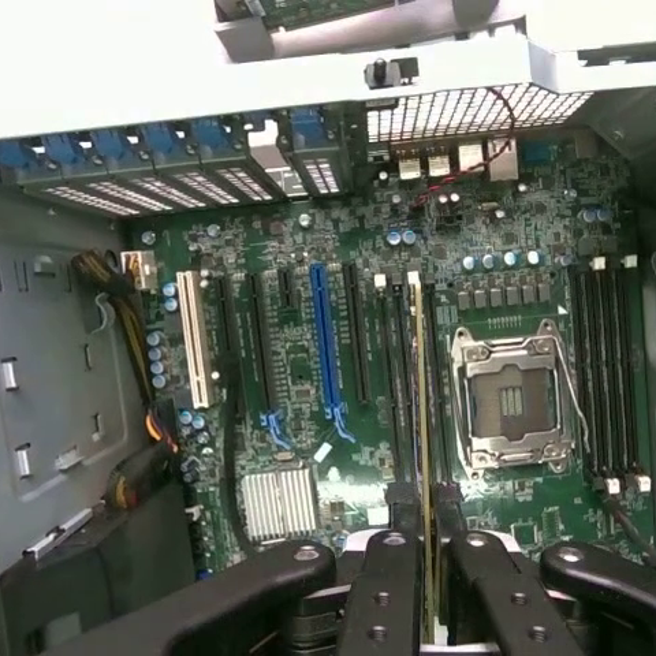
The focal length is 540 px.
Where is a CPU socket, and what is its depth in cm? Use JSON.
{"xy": [510, 402], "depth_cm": 35.2}
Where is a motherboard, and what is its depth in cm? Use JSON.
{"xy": [353, 345], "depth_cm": 34.2}
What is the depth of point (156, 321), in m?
0.346
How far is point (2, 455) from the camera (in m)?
0.218
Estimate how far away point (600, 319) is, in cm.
35.0
